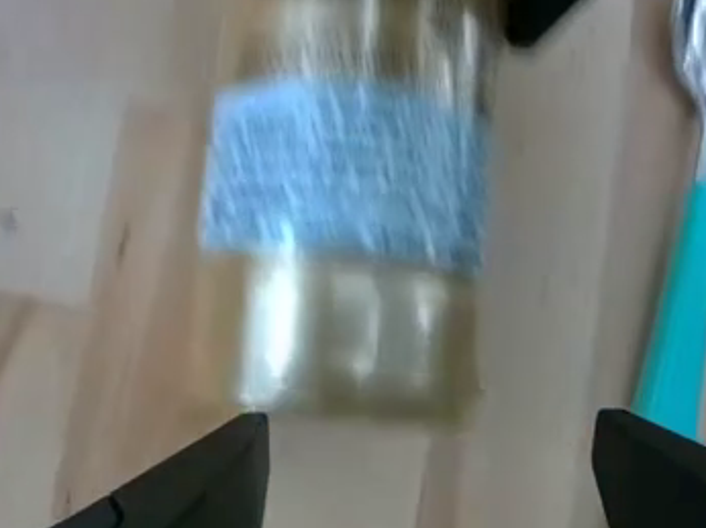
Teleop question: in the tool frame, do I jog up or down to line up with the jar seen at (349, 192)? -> Up.
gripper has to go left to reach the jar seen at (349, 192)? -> Yes.
